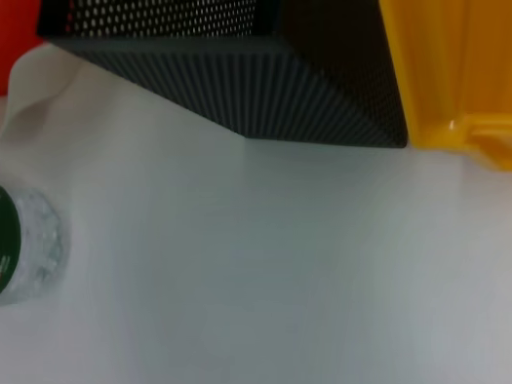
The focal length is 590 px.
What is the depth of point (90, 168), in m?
0.283
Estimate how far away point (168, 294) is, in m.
0.258
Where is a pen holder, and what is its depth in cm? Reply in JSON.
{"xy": [274, 78], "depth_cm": 15.1}
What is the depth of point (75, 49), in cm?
15.4
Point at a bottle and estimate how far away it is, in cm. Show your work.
Pixel: (10, 245)
Edge pixels: (21, 189), (21, 300)
Apparent size = 300 − 189 = 111 px
Actual size ≈ 5.1 cm
Distance from the camera = focal length × actual size / apparent size = 590 × 5.1 / 111 = 27.1 cm
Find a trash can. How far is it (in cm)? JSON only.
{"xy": [497, 78], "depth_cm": 20.2}
